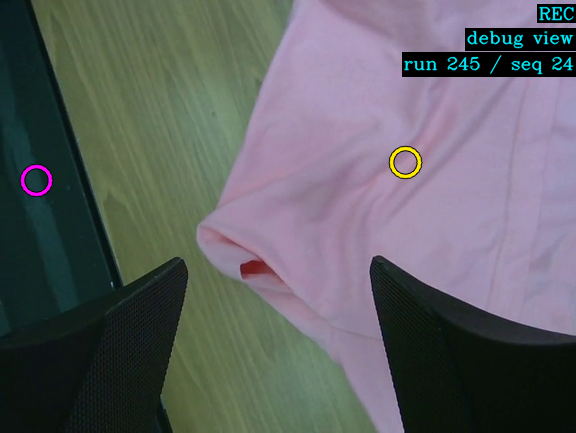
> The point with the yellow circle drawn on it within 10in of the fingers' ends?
yes
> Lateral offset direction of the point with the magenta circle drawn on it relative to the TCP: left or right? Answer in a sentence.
It's left for the point with the magenta circle drawn on it.
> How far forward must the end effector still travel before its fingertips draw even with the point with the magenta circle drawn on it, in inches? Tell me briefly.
About 6.7in.
